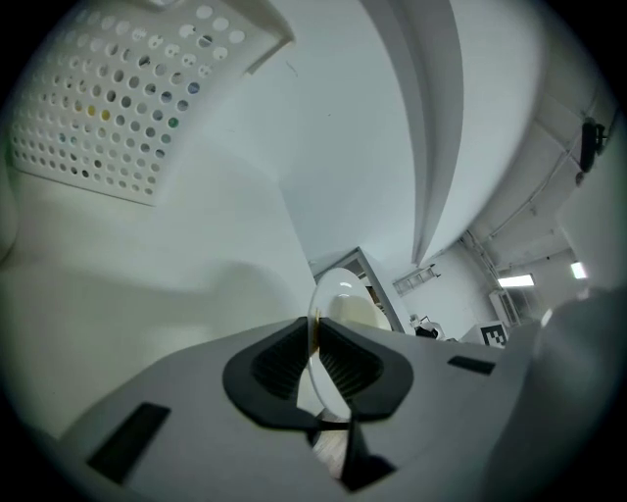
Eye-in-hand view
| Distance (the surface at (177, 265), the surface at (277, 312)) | 0.15 meters. |
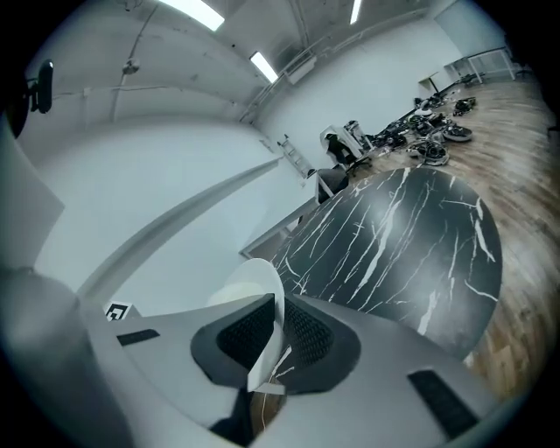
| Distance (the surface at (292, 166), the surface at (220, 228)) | 3.66 meters. |
